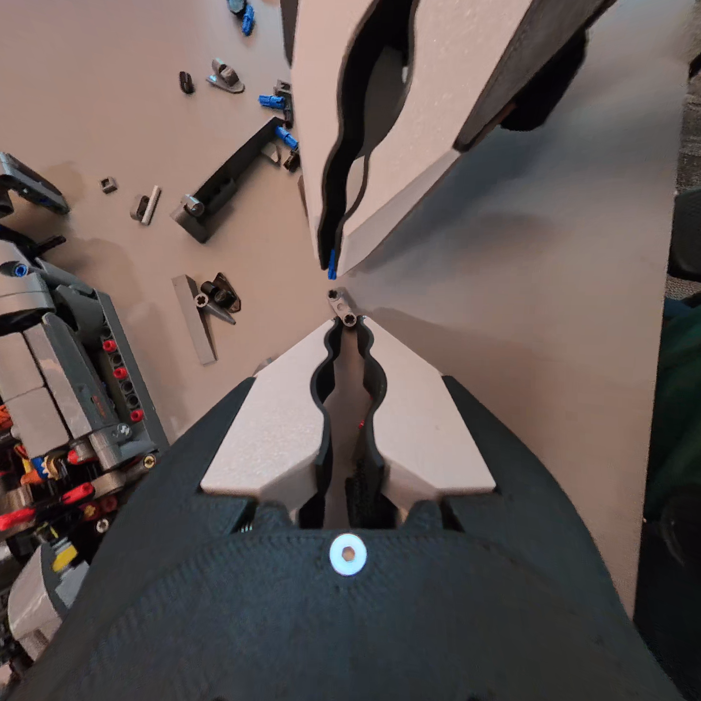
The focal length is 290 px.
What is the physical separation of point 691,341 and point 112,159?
0.352 m

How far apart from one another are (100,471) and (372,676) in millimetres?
155

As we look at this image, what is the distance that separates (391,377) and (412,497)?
0.037 m

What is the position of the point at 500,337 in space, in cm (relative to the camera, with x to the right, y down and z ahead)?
(7.7, -0.7, 15.2)

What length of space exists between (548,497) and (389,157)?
100 millimetres

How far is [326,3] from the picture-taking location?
0.081 meters

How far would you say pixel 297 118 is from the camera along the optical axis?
0.099m

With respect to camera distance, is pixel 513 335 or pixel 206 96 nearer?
pixel 513 335

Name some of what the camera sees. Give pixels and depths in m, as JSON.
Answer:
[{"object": "car", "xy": [68, 379], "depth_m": 0.117}, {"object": "small grey lego link", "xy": [338, 301], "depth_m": 0.155}]

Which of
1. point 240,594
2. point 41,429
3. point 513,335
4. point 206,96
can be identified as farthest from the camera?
point 206,96

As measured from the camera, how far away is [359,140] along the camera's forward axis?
0.103 m

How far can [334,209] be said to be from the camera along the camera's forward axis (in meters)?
0.113

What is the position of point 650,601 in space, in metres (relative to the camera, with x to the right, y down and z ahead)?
(0.134, 0.112, 0.132)

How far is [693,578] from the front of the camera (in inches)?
4.68

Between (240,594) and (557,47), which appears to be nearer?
(240,594)

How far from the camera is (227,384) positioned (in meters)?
0.156

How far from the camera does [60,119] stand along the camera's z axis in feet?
0.609

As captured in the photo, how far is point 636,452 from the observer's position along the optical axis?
0.141 meters
